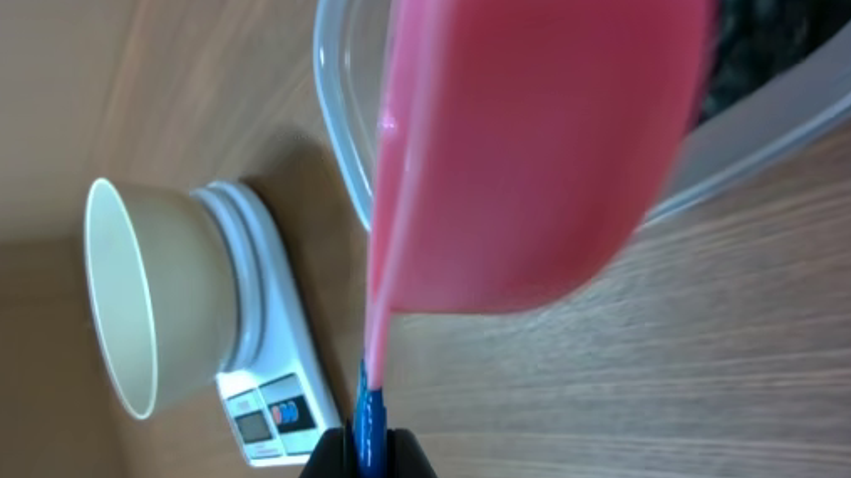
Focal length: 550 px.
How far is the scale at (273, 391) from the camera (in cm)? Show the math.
Physical size ≈ 20.8 cm
Edge pixels: (208, 186), (298, 464)
Size in the image = sqrt((298 - 208)^2 + (464 - 186)^2) = 292 px
Depth = focal length * physical size / size in the image = 550 * 20.8 / 292 = 39.2 cm
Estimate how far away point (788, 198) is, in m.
0.152
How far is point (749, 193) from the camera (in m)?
0.159
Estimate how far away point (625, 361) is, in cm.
19.7
